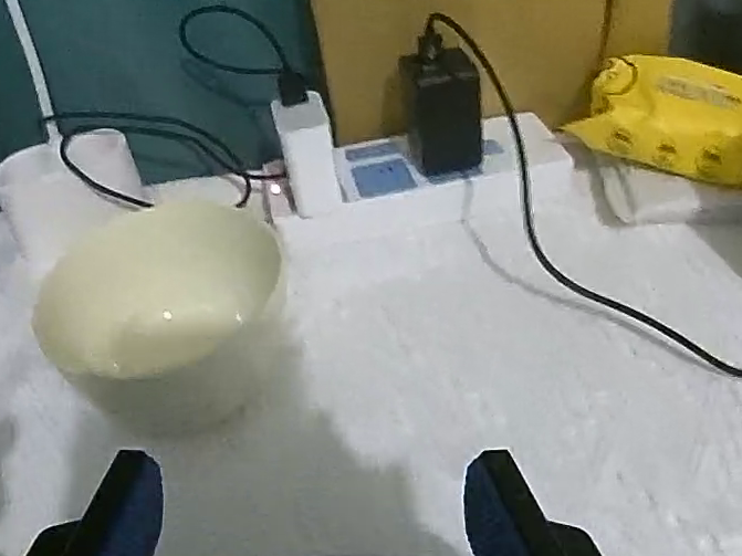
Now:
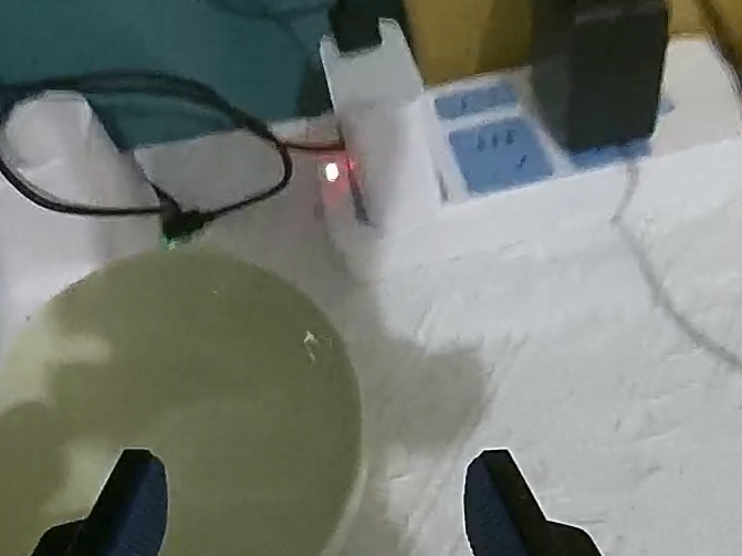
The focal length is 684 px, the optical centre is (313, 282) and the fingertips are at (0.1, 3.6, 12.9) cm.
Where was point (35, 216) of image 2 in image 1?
[78, 202]
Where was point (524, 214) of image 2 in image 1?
[399, 212]
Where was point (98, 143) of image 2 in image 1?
[128, 164]
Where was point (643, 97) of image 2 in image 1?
[471, 137]
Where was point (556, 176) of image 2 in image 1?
[418, 188]
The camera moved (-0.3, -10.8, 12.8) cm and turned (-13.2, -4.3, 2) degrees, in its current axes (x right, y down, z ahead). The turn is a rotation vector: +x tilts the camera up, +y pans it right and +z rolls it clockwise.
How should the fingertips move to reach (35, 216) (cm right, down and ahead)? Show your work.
Same point in image 1: (78, 202)
Lens distortion: significant, but it mostly cancels in the depth
Corrected for the turn = (78, 202) rotated by (13.2, 4.3, -2) degrees = (118, 47)
Disparity in y = 47 − 216 = -169 px
Pixels from centre = 47 − 282 = -235 px
Depth = (focal length × move down − pixels from centre × move ahead) ÷ disparity = (684 × (-10.8) − (-235) × 12.8) ÷ (-169) = (-7387.2 − (-3008)) ÷ (-169) = -4379.2 ÷ (-169) = 25.9 cm
Right of the camera ≈ -11.2 cm
Down from the camera ≈ -2.7 cm
Offset = (right, down, depth) − fingertips = (-11.2, -2.7, 25.9) − (0.1, 3.6, 12.9) = (-11.3, -6.3, 13.0) cm
Between the fingers? no
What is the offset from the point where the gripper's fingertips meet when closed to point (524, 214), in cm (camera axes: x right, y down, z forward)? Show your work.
Same point in image 1: (399, 212)
Lens distortion: small
Corrected for the turn = (399, 212) rotated by (13.2, 4.3, -2) degrees = (452, 40)
Disparity in y = 40 − 214 = -174 px
Pixels from centre = 40 − 282 = -242 px
Depth = (focal length × move down − pixels from centre × move ahead) ÷ disparity = (684 × (-10.8) − (-242) × 12.8) ÷ (-174) = (-7387.2 − (-3097.6)) ÷ (-174) = -4289.6 ÷ (-174) = 24.7 cm
Right of the camera ≈ 7.9 cm
Down from the camera ≈ -2.6 cm
Offset = (right, down, depth) − fingertips = (7.9, -2.6, 24.7) − (0.1, 3.6, 12.9) = (7.8, -6.2, 11.8) cm
Between the fingers? no
